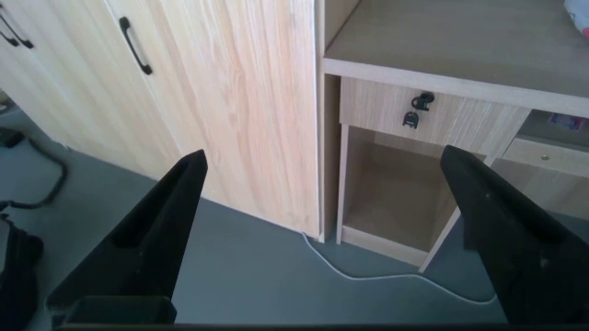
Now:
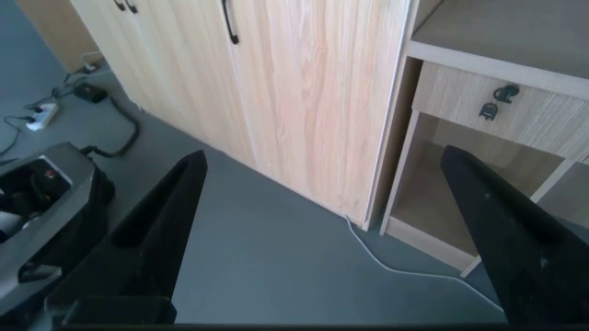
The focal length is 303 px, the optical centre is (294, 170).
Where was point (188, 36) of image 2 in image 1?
[97, 69]
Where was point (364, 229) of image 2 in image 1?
[321, 241]
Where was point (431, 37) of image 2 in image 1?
[343, 52]
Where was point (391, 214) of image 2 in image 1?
[344, 224]
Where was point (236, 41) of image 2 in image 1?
[149, 71]
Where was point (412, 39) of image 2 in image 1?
[325, 56]
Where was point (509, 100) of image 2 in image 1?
[426, 108]
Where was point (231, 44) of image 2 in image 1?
[144, 75]
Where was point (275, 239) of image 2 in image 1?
[231, 268]
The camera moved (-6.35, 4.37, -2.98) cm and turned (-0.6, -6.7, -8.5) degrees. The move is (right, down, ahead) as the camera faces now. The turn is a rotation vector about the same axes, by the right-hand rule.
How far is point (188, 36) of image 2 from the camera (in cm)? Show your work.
In image 1: (97, 69)
Lens distortion: small
Corrected for the turn = (97, 69) rotated by (0.6, 6.7, 8.5) degrees = (159, 48)
Shift in x = 159 - 188 = -29 px
Pixels from centre = 159 - 294 = -135 px
Depth = (focal length × move right - pixels from centre × move ahead) / shift = (303 × (-6.35) - (-135) × (-2.98)) / (-29) = (-1924.05 - 402.3) / (-29) = -2326.35 / (-29) = 80.2 cm
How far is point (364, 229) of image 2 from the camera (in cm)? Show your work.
In image 1: (321, 241)
Lens distortion: small
Corrected for the turn = (321, 241) rotated by (0.6, 6.7, 8.5) degrees = (346, 245)
Shift in x = 346 - 364 = -18 px
Pixels from centre = 346 - 294 = 52 px
Depth = (focal length × move right - pixels from centre × move ahead) / shift = (303 × (-6.35) - 52 × (-2.98)) / (-18) = (-1924.05 - (-154.96)) / (-18) = -1769.09 / (-18) = 98.3 cm
